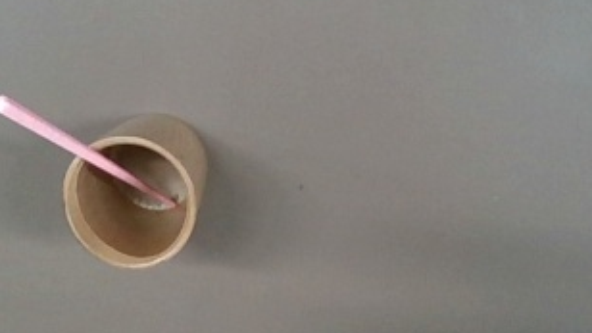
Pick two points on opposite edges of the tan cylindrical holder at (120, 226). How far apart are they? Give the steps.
Real size ≈ 8.4 cm
Opposite edges: (64, 190), (202, 190)
Size in pixels = 202 − 64 = 138 px
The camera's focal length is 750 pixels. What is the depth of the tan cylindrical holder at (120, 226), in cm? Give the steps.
Distance from the camera = focal length × real size ÷ size in pixels = 750 × 8.4 ÷ 138 = 45.7 cm
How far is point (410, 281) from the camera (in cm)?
58.7
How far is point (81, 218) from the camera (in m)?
0.458
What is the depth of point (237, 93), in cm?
56.1
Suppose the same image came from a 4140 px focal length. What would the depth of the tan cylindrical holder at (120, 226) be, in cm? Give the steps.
Distance from the camera = focal length × real size ÷ size in pixels = 4140 × 8.4 ÷ 138 = 252.0 cm
